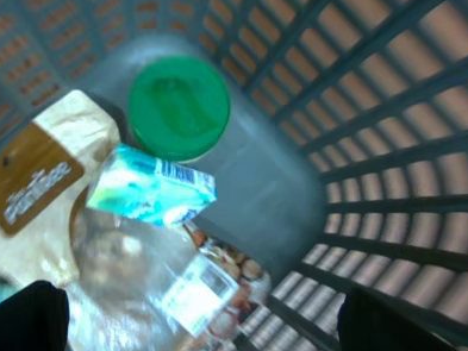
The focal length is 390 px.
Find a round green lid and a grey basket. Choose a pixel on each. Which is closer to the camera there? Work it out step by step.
Round green lid: at (179, 107), depth ≈ 25.2 cm
Grey basket: at (395, 55), depth ≈ 19.7 cm
Depths: 19.7 < 25.2
Answer: grey basket
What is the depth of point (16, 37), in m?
0.225
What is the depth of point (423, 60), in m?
0.187
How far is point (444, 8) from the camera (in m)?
0.164
